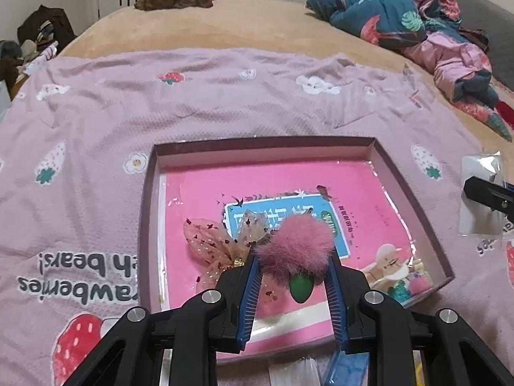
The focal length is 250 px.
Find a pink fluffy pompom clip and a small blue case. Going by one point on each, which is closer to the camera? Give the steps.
Pink fluffy pompom clip: at (295, 256), depth ≈ 9.6 cm
Small blue case: at (347, 370), depth ≈ 16.2 cm
Depths: 9.6 < 16.2
Answer: pink fluffy pompom clip
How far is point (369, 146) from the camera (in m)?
0.356
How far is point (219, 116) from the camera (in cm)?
34.2
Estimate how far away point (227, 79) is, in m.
0.417
